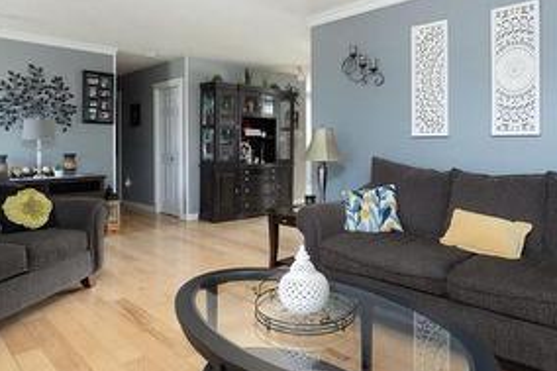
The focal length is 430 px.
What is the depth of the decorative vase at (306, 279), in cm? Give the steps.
Edges: (303, 243), (303, 316)
Actual span ≈ 25.1 cm
Span in the image = 316 − 243 = 73 px
Depth = focal length × actual span / span in the image = 430 × 25.1 / 73 = 147.8 cm
